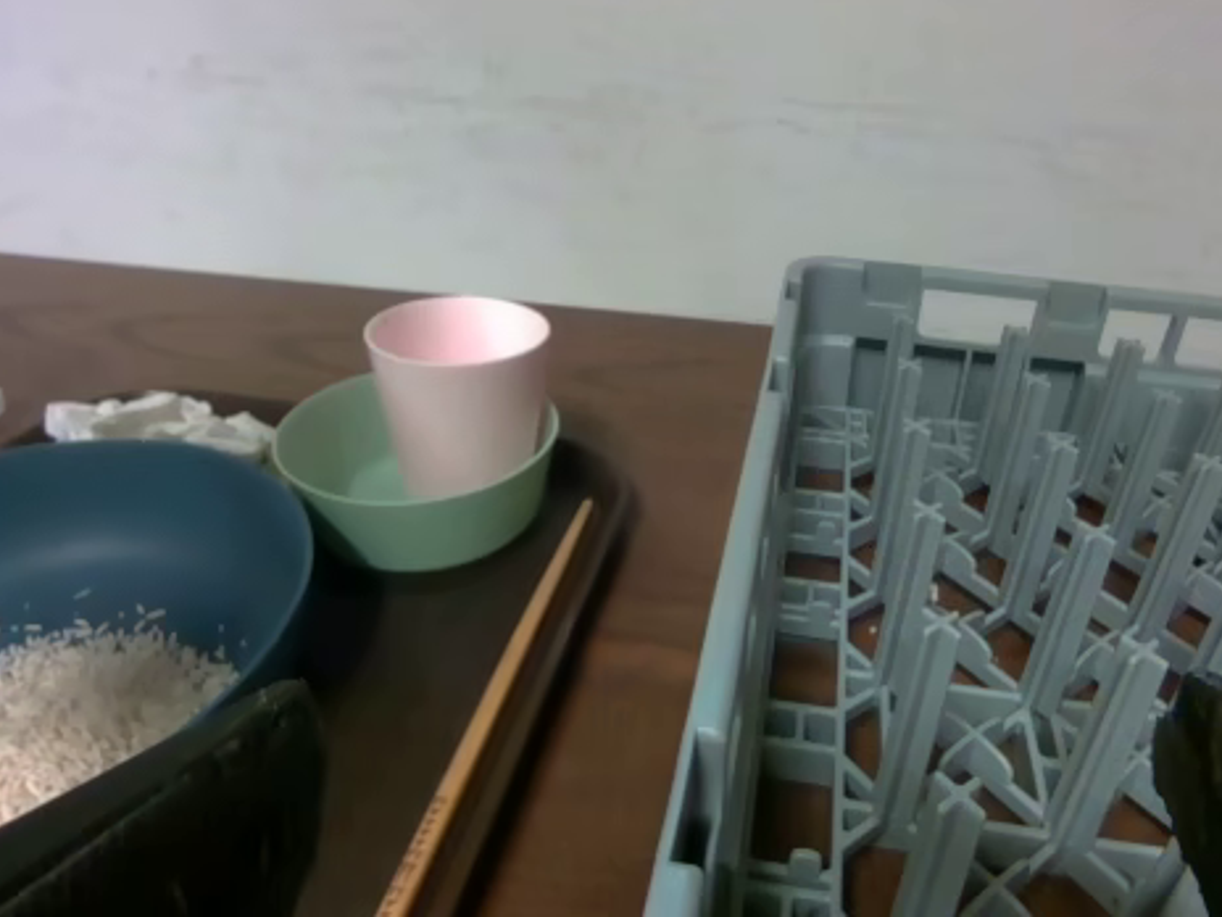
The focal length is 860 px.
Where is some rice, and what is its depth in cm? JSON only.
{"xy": [46, 710], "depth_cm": 27.7}
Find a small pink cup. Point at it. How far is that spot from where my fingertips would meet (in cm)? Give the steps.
Where the fingertips would meet: at (725, 753), depth ~ 9.5 cm
Small pink cup: at (475, 380), depth ~ 33.6 cm
Ahead = object depth - fingertip depth = 33.6 - 9.5 = 24.1 cm
Right of the fingertips ~ -9.9 cm
Down from the fingertips ~ -5.8 cm
Distance = sqrt(ahead**2 + right**2 + down**2) = sqrt(24.1**2 + (-9.9)**2 + (-5.8)**2) = 26.7 cm
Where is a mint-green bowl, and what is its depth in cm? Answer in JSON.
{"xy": [398, 533], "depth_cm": 33.4}
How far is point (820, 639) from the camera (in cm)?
32.6
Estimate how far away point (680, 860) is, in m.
0.156
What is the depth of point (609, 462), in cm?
44.3
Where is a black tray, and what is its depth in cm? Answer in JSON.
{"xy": [404, 631], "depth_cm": 33.0}
